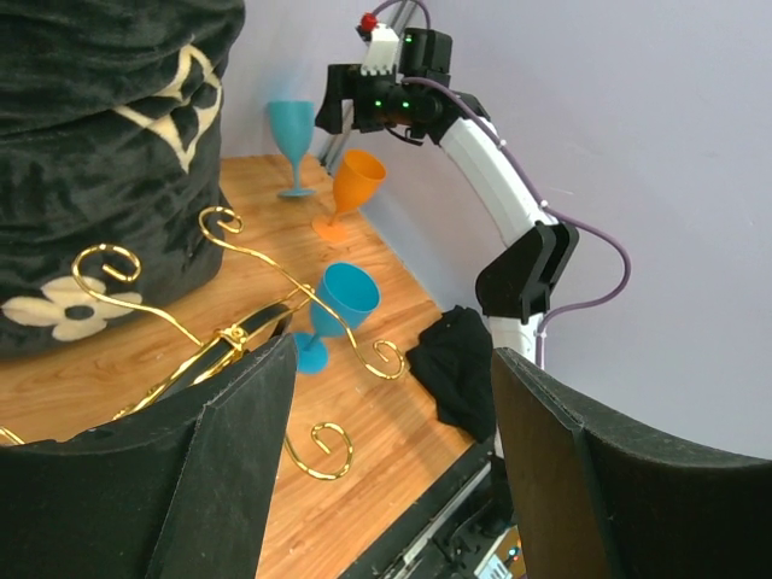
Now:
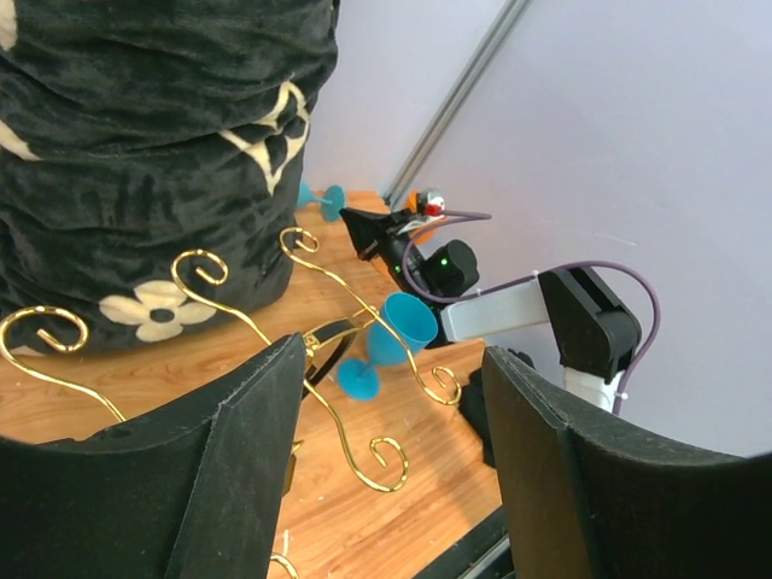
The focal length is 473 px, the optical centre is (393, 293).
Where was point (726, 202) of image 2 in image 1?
[655, 147]
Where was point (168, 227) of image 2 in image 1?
[69, 218]
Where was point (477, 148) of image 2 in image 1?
hidden
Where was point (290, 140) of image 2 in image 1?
[200, 111]
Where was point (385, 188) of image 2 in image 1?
[319, 149]
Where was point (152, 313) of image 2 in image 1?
[67, 311]
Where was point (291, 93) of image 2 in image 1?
[193, 58]
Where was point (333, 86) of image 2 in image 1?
[249, 41]
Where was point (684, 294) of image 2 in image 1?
[618, 241]
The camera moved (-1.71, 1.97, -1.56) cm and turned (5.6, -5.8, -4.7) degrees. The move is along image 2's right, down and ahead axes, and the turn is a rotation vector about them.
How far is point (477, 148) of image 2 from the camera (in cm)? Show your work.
In image 1: hidden, so can't triangulate
Depth ≈ 98.7 cm
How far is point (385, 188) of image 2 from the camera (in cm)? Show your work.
In image 1: (319, 149)
Lens distortion: small
With the camera's turn undone = (319, 149) rotated by (-5.6, 5.8, 4.7) degrees = (378, 196)
Parallax in y = 196 - 188 = 8 px, too small to triangulate
Depth ≈ 114.4 cm
